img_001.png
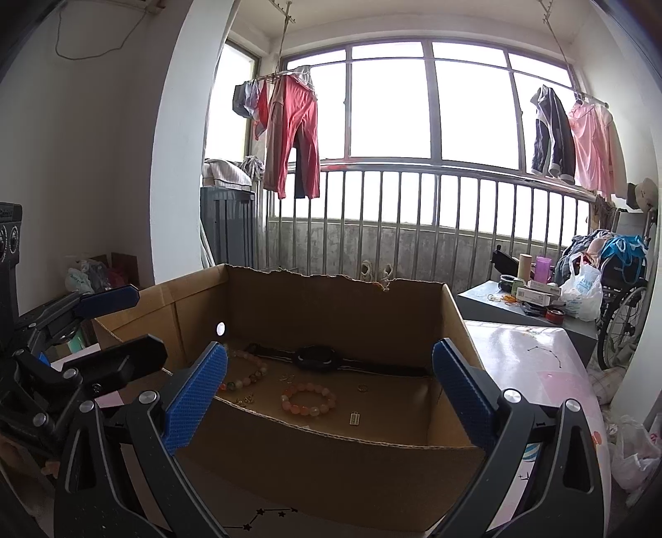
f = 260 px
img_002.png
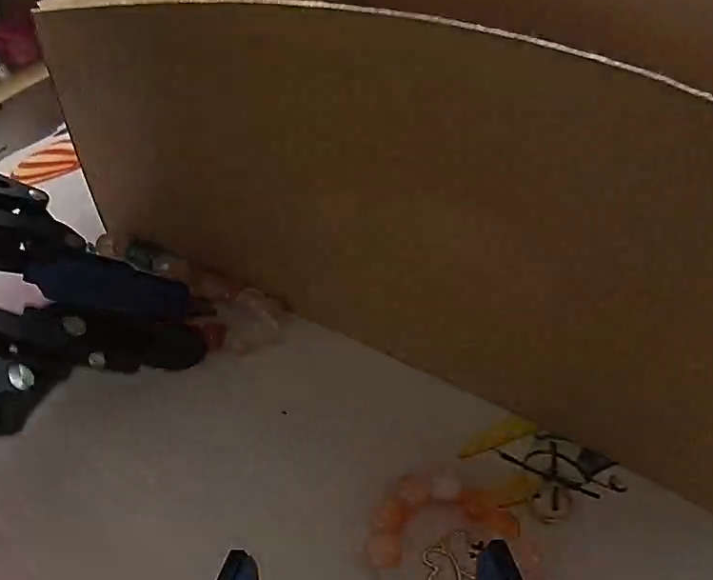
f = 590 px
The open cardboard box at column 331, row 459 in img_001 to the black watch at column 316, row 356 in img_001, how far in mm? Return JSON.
{"result_mm": 232}
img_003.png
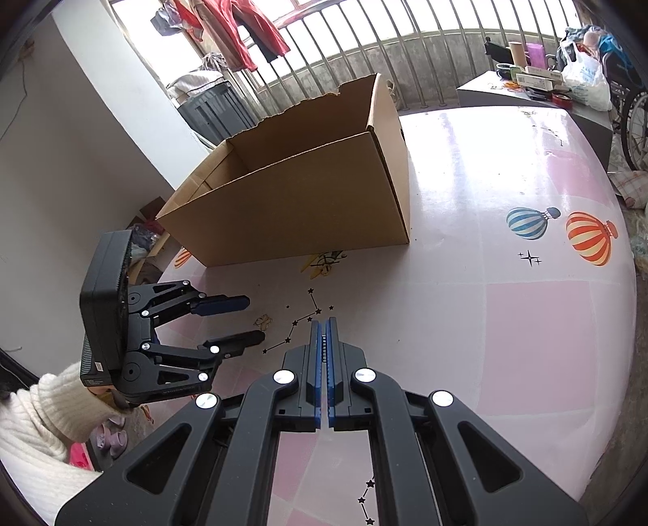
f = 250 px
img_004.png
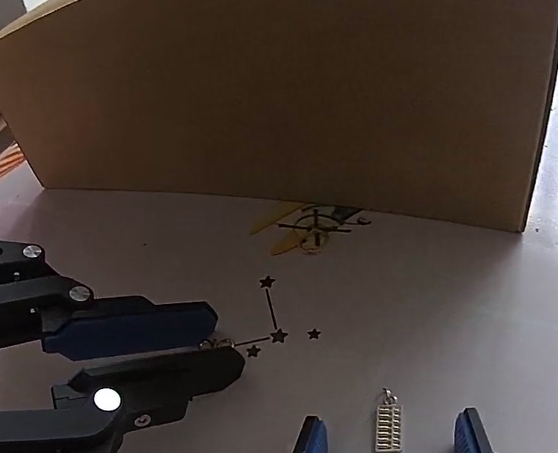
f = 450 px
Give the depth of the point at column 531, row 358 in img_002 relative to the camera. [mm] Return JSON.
{"result_mm": 153}
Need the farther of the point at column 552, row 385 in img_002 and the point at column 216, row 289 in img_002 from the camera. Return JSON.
{"result": "point at column 216, row 289 in img_002"}
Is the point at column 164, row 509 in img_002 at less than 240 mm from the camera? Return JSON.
{"result": true}
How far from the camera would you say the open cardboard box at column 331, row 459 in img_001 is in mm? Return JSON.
{"result_mm": 99}
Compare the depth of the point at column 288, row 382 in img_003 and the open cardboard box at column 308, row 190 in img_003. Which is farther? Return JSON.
{"result": "open cardboard box at column 308, row 190 in img_003"}
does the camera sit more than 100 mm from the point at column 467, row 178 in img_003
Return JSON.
{"result": true}
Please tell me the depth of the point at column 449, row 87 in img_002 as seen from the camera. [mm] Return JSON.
{"result_mm": 115}
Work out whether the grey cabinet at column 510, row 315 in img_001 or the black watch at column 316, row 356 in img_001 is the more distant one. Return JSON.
{"result": "grey cabinet"}
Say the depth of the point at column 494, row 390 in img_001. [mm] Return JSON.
{"result_mm": 75}
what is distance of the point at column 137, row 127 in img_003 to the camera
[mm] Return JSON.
{"result_mm": 739}
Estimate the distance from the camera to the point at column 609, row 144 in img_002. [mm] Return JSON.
{"result_mm": 103}
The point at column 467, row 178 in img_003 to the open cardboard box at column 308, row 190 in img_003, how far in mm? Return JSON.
{"result_mm": 176}
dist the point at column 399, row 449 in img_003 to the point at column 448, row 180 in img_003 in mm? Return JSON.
{"result_mm": 261}
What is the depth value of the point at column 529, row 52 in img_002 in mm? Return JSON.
{"result_mm": 100}
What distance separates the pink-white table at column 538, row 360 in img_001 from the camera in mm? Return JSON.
{"result_mm": 264}
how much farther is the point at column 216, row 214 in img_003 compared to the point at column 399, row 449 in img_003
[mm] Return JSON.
{"result_mm": 177}
